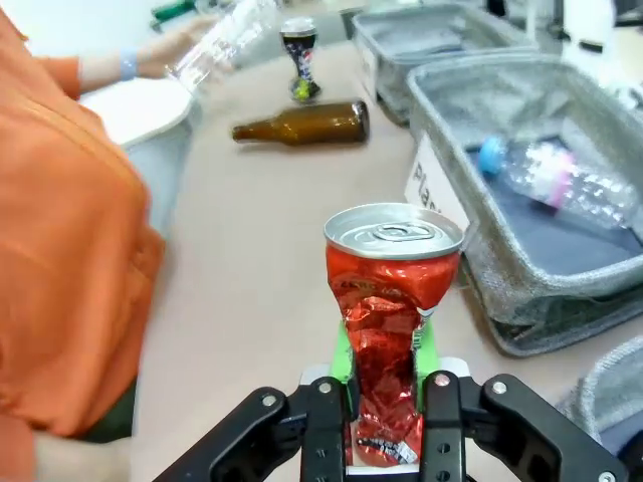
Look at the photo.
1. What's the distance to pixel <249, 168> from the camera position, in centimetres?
48.2 centimetres.
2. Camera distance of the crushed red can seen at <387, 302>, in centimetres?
11.9 centimetres.
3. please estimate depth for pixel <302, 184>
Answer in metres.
0.430 metres.
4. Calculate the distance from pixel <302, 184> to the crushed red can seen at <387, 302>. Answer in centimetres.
32.8 centimetres.
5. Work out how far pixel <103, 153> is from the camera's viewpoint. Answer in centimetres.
31.0 centimetres.
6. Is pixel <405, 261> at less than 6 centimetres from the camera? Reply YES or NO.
NO.
